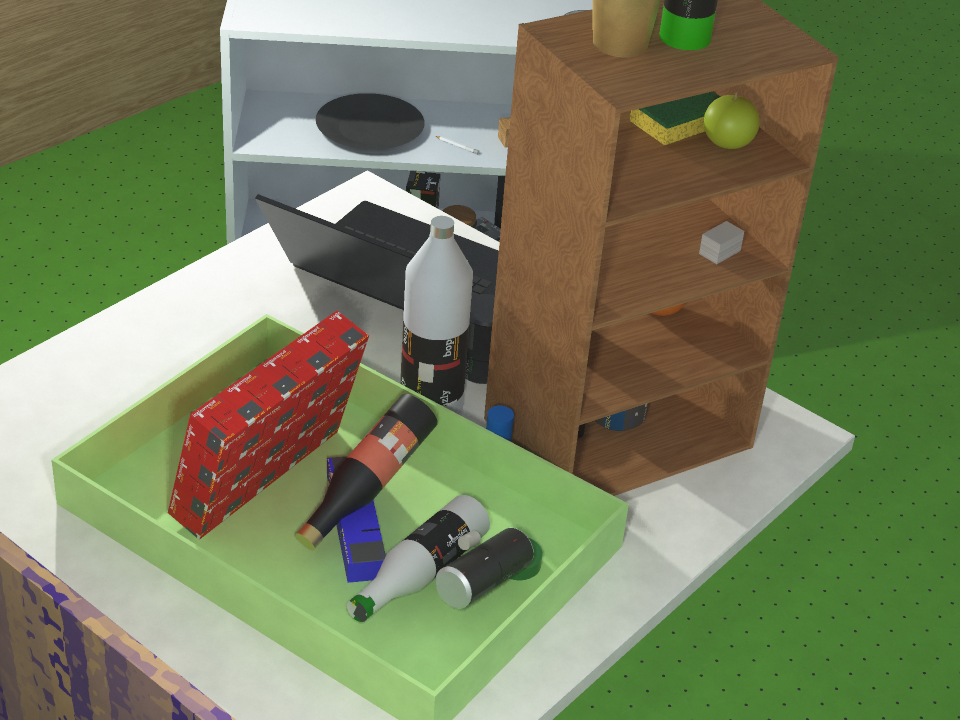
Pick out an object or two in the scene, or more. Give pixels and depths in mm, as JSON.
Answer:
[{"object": "cap", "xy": [469, 540], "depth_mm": 2087}, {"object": "bottle", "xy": [421, 555], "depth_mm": 2053}]

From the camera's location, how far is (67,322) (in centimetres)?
400.5

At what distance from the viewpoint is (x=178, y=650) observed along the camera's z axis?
200.2cm

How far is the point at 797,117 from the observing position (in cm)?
206.6

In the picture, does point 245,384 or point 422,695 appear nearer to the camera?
point 422,695

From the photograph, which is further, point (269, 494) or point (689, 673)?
point (689, 673)

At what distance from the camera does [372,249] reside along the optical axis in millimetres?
2398

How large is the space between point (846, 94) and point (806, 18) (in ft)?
1.583

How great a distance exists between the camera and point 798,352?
4.099 metres

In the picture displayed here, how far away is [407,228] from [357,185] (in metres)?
0.160

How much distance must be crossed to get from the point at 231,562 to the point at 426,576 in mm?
250

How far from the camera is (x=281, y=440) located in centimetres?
215.8

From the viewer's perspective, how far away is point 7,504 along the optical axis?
7.130 feet

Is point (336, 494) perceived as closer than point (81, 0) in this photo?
Yes

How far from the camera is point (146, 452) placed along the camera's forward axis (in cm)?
226.2

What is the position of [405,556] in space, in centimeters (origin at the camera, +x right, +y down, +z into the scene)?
(-8.9, 23.4, 204.6)

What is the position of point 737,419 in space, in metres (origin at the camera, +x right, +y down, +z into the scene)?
(0.354, 0.082, 2.357)

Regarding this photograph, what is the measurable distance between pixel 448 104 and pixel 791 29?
5.872 ft
